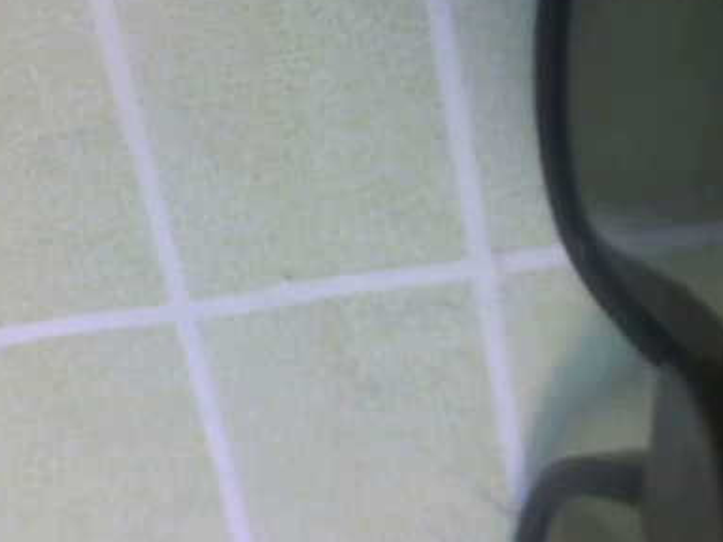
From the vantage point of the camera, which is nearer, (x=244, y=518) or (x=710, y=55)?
(x=710, y=55)

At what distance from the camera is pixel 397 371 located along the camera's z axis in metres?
0.161

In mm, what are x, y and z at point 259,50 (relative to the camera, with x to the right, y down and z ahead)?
(-13, -29, 147)

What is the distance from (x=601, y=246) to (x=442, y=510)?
46mm

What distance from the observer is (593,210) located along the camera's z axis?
152mm

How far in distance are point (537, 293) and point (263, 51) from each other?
0.049 m

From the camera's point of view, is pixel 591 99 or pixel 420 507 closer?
pixel 591 99

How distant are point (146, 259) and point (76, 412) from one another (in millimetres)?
26

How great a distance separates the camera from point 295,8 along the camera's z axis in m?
0.145

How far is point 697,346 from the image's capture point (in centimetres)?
15.7

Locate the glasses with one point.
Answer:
[720,44]

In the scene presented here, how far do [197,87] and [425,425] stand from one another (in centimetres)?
5.7

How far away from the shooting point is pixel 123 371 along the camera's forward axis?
16.3 cm

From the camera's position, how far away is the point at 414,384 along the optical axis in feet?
0.532

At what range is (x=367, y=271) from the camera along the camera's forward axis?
0.156 metres

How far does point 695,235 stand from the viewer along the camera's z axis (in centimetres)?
15.2

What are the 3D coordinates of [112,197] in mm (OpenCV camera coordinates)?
(-34, -10, 154)
